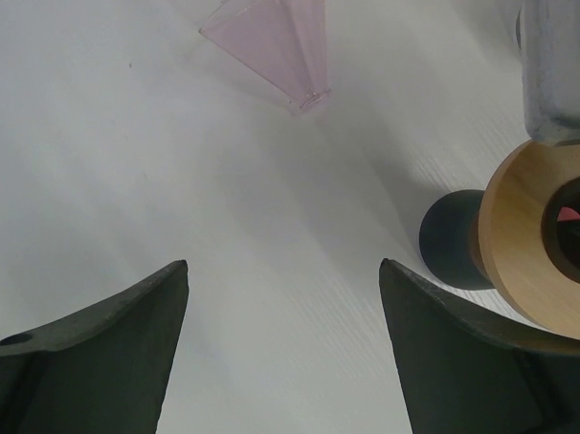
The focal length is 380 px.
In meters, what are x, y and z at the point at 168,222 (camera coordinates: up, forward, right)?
(-0.005, 0.334, -0.108)

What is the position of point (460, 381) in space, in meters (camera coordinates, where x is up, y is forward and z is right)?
(-0.036, 0.081, 0.037)

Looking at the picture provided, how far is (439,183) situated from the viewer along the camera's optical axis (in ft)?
1.140

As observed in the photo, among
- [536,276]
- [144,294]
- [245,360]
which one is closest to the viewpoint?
[144,294]

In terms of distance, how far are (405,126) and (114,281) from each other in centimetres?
30.0

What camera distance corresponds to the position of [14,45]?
0.337 meters

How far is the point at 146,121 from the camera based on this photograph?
1.110 feet

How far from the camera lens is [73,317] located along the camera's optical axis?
0.090 m

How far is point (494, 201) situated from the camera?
0.661 ft

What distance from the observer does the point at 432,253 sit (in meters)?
0.327

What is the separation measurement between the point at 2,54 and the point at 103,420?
1.272 feet

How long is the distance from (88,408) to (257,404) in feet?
0.938

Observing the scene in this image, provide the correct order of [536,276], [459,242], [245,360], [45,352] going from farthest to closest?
[245,360], [459,242], [536,276], [45,352]

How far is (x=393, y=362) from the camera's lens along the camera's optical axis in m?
0.337

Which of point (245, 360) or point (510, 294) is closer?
point (510, 294)

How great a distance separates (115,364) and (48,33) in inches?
14.57

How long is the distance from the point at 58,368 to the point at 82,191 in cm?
30.8

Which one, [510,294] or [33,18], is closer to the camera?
[510,294]

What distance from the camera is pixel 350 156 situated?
34.5 centimetres

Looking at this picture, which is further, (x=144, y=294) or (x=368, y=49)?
(x=368, y=49)

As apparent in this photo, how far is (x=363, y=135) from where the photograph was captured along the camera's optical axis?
13.64 inches

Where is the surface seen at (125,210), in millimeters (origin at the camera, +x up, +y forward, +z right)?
(6, 333, -147)

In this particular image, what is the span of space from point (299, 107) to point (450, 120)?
5.62 inches
